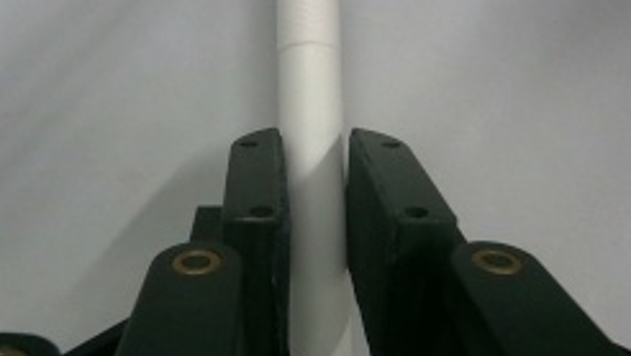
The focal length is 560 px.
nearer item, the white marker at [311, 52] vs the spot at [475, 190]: The white marker at [311, 52]
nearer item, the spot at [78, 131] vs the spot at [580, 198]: The spot at [78, 131]
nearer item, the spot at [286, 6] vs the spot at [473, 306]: The spot at [473, 306]
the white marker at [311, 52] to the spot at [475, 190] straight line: 2.0 inches
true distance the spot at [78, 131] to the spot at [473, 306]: 3.3 inches
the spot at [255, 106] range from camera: 4.7 inches
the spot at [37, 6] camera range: 4.5 inches
